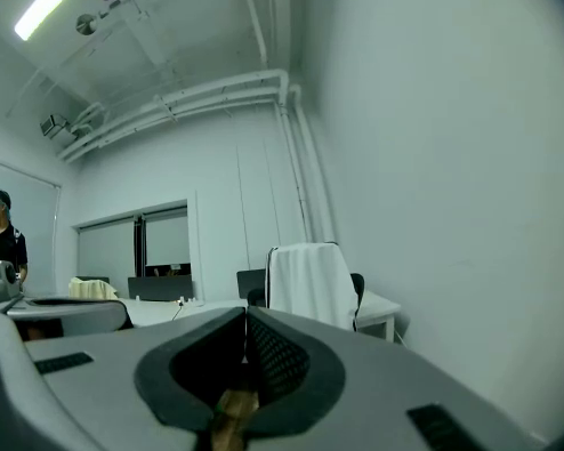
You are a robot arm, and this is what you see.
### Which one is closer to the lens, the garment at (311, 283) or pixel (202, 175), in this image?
the garment at (311, 283)

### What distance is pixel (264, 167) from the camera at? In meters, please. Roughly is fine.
about 1.7 metres

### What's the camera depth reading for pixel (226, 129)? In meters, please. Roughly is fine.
about 1.7 metres

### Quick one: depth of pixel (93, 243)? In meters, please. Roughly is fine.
about 1.5 metres

